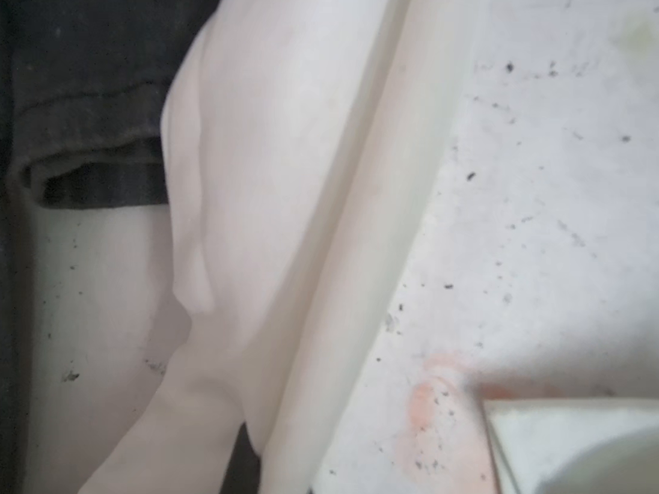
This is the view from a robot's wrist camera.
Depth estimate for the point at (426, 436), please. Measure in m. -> about 0.12 m
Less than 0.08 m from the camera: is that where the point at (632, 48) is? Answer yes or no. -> no
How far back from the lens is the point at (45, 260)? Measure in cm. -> about 12 cm
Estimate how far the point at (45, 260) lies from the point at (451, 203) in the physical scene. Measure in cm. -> about 12 cm
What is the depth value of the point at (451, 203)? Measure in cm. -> about 12 cm
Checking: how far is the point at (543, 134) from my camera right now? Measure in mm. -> about 113 mm
